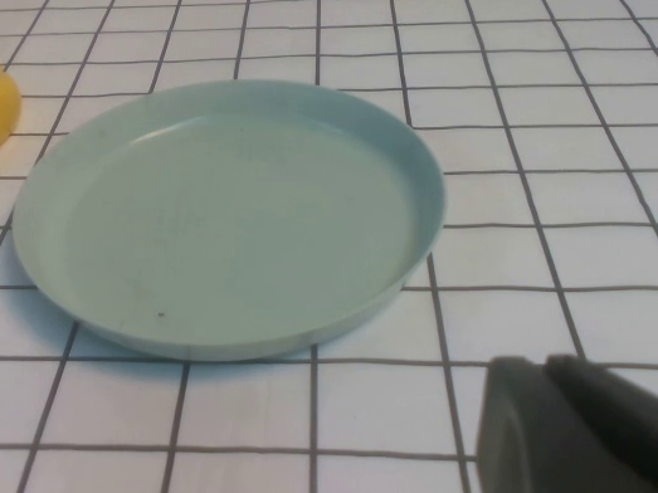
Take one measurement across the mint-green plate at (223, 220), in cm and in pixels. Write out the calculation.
Actual size ≈ 19.5 cm
Edges: (14, 221), (442, 221)
Size in pixels = 442 − 14 = 428 px
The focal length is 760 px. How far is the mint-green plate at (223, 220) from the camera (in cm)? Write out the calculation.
Distance from the camera = focal length × actual size / size in pixels = 760 × 19.5 / 428 = 34.6 cm
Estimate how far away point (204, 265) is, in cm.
34.6
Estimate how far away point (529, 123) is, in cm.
42.2
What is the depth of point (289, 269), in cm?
34.1
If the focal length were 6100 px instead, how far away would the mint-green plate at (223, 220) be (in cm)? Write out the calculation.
Distance from the camera = focal length × actual size / size in pixels = 6100 × 19.5 / 428 = 277.9 cm
